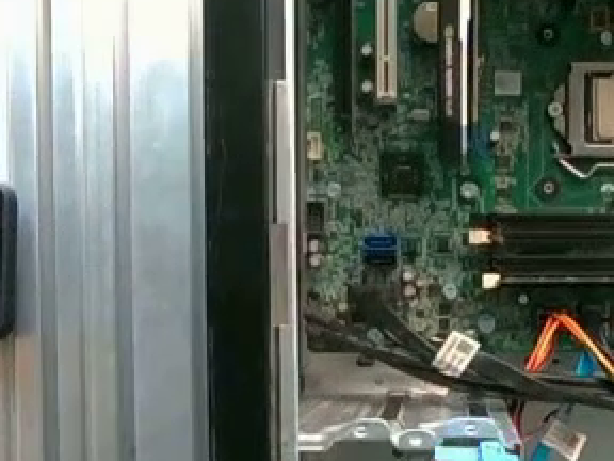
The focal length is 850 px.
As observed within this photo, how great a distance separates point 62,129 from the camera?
1.515ft

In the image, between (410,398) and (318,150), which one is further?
(318,150)

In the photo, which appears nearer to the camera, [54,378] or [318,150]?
[318,150]

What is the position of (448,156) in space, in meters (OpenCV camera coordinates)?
(0.059, -0.030, 0.351)

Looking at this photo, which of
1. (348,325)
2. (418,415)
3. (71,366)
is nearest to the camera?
(418,415)

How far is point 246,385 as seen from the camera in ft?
0.855

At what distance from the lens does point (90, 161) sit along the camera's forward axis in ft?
1.505

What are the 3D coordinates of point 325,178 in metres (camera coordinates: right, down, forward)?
(0.010, -0.025, 0.420)

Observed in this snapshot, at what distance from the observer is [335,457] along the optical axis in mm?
425

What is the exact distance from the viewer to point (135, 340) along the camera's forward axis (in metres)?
0.449

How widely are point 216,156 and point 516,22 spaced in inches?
8.26

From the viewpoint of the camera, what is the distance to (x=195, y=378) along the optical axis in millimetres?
443

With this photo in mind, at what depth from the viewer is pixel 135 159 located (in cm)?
45.6

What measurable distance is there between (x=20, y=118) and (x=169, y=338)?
13.5cm

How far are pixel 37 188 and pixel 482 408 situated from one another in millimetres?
257

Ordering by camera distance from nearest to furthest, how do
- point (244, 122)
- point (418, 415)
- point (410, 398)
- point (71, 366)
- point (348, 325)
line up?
point (244, 122) → point (418, 415) → point (410, 398) → point (348, 325) → point (71, 366)

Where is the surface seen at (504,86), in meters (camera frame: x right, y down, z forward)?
(0.096, -0.070, 0.411)

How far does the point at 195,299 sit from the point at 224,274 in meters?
0.185

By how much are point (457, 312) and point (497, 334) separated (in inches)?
0.88

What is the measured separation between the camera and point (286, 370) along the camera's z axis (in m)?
0.266

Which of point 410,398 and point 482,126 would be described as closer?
point 410,398

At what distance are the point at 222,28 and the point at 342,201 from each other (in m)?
0.161

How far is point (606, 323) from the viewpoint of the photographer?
385 millimetres
